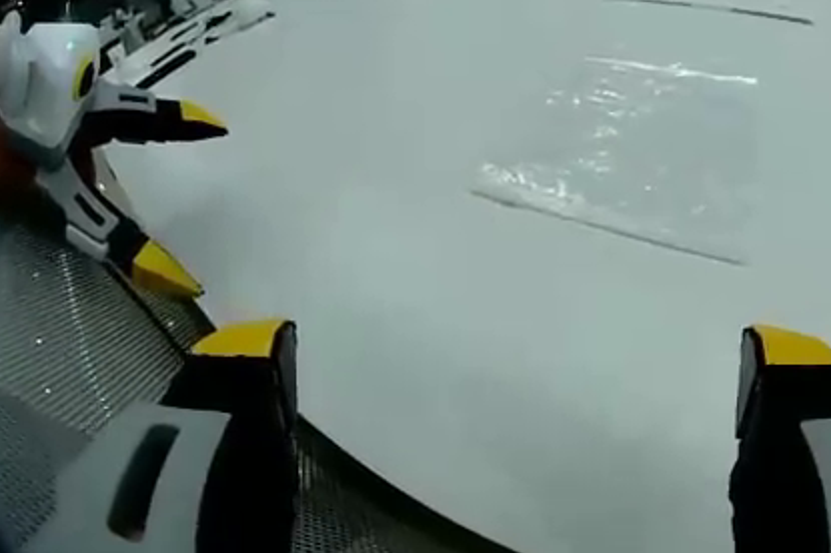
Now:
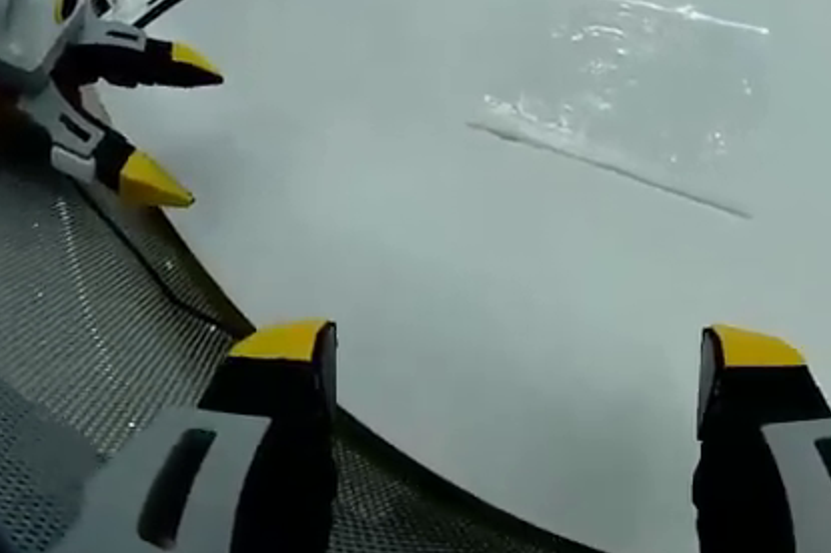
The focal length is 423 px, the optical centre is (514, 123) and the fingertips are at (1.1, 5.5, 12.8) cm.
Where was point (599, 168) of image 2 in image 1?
[598, 230]
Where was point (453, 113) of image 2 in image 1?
[453, 181]
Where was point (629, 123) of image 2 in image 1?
[627, 183]
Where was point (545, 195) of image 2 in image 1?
[546, 257]
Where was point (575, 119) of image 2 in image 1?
[574, 183]
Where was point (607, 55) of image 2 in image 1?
[601, 117]
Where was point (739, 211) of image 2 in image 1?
[739, 260]
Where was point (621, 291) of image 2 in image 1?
[624, 344]
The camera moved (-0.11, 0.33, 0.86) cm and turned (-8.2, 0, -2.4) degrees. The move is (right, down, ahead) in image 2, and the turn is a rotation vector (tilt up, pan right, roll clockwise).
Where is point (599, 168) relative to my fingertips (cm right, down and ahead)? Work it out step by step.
In image 1: (598, 230)
Lens distortion: small
With the camera's turn undone = (598, 230) rotated by (8.2, 0, 2.4) degrees = (593, 171)
Shift in x = 593 - 599 = -6 px, too small to triangulate
Estimated depth: about 22.7 cm
Right of the camera = (x - centre x) * depth / focal length = (599 - 514) * 22.7 / 423 = 4.6 cm
Down from the camera = (y - centre y) * depth / focal length = (168 - 123) * 22.7 / 423 = 2.4 cm
Offset = (right, down, depth) - fingertips = (4.6, 2.4, 22.7) - (1.1, 5.5, 12.8) = (3.5, -3.1, 9.9) cm
Between the fingers? no
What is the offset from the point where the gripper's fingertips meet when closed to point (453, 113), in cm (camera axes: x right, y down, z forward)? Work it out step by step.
In image 1: (453, 181)
Lens distortion: small
With the camera's turn undone = (453, 181) rotated by (8.2, 0, 2.4) degrees = (452, 118)
Shift in y = 118 - 113 = 5 px, too small to triangulate
Estimated depth: about 27.4 cm
Right of the camera = (x - centre x) * depth / focal length = (453 - 514) * 27.4 / 423 = -4.0 cm
Down from the camera = (y - centre y) * depth / focal length = (113 - 123) * 27.4 / 423 = -0.6 cm
Offset = (right, down, depth) - fingertips = (-4.0, -0.6, 27.4) - (1.1, 5.5, 12.8) = (-5.1, -6.1, 14.6) cm
Between the fingers? no
